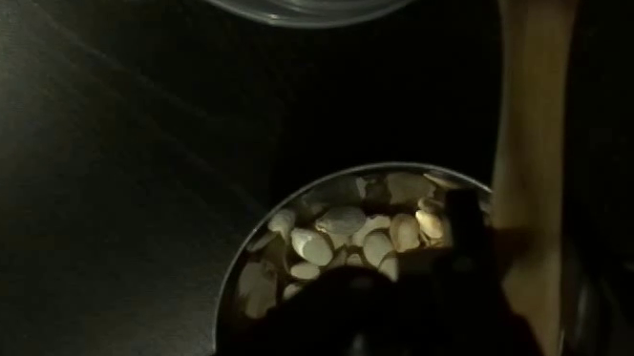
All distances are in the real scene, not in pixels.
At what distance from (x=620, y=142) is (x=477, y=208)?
17.1 centimetres

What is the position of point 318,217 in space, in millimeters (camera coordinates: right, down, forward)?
(1, 16, 280)

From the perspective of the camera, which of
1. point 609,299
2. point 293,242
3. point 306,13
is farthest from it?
point 293,242

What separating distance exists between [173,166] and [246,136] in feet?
0.107

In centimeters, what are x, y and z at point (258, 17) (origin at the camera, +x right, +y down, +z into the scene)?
(-1.7, -4.8, 21.1)

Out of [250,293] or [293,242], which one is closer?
[250,293]

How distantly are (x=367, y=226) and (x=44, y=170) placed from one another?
133 millimetres

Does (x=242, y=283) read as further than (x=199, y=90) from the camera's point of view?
No

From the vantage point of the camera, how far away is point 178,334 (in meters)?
0.309

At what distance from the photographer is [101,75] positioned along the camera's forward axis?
288mm

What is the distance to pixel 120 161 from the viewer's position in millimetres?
295

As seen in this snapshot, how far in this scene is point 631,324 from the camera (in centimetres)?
10.7

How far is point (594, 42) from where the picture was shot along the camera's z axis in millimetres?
285

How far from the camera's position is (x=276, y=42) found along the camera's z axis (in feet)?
0.936

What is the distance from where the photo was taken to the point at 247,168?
0.968 ft

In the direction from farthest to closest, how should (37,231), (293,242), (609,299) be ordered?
(37,231), (293,242), (609,299)

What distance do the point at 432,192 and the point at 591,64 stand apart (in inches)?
3.51

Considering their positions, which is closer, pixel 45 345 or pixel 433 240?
pixel 433 240

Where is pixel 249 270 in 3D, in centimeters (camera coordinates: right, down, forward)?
(-2.3, 3.2, 24.6)

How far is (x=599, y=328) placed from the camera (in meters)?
0.129

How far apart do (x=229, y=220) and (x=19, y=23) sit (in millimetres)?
113

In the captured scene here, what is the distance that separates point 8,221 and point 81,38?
8.2 centimetres

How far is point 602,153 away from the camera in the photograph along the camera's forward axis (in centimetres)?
29.4
